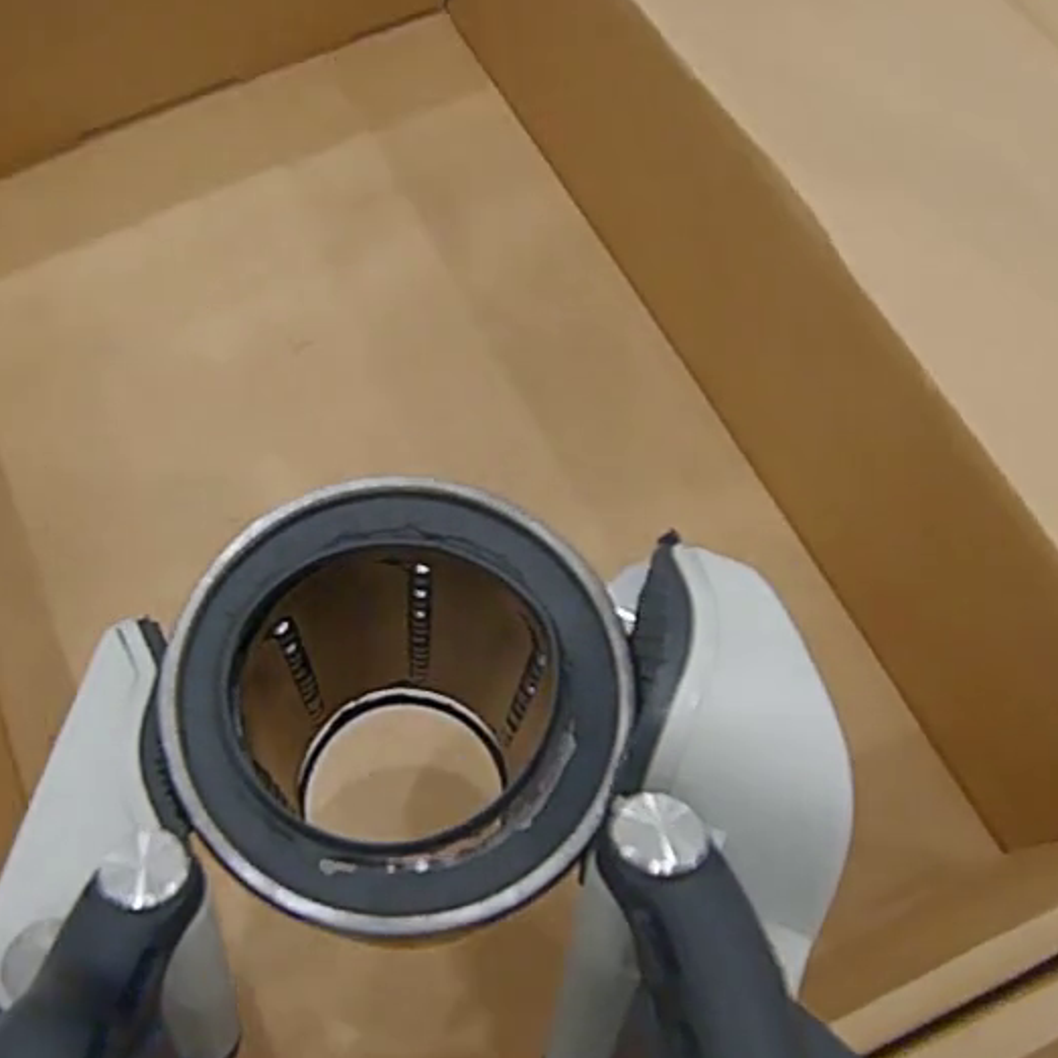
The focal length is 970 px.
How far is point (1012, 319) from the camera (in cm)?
19.7
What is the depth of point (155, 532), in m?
0.26
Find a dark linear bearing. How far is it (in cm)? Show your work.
Pixel: (452, 562)
Endpoints: (168, 643), (615, 770)
Size in pixels = √((615 - 168)² + (770 - 643)²) = 465 px
Physical size ≈ 5.1 cm
Distance = focal length × physical size / size in pixels = 970 × 5.1 / 465 = 10.6 cm
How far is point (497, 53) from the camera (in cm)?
29.4
